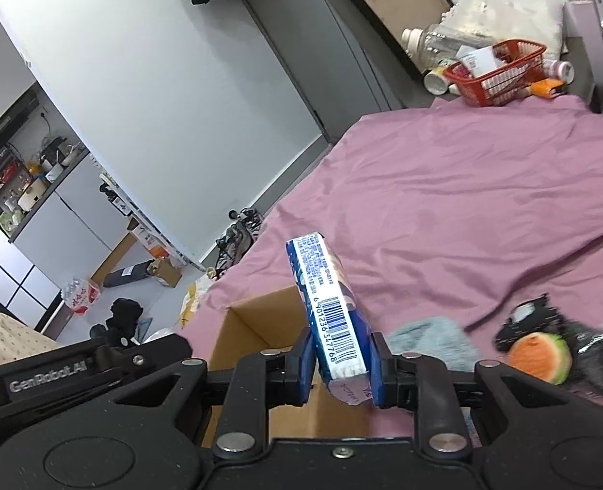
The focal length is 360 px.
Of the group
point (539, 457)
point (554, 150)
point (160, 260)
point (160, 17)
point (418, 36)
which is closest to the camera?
point (539, 457)

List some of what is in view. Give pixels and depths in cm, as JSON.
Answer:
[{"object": "grey cloth", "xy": [435, 344], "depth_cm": 27.0}, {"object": "blue tissue pack", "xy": [332, 314], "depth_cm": 13.0}, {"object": "red basket", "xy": [501, 72], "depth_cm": 53.0}]

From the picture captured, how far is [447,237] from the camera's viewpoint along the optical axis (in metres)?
0.429

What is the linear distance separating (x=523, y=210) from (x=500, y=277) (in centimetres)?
12.0

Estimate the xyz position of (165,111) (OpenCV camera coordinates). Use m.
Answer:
(-0.580, -0.552, 1.363)

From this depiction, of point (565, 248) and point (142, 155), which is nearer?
point (565, 248)

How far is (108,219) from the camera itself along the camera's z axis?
2366 mm

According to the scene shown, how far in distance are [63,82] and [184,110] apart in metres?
0.556

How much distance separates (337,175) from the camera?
2.201 ft

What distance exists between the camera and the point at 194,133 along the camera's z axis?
4.805 ft

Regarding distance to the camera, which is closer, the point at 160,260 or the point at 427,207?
the point at 427,207

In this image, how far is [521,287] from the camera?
31.4 centimetres

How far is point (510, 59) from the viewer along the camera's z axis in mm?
620

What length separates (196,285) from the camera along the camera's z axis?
133.1 cm

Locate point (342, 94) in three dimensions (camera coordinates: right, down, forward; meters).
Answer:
(0.175, -0.690, 1.552)

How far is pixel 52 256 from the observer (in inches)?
84.33

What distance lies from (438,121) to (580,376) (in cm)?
52.2

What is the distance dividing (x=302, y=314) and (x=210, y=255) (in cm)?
124.6
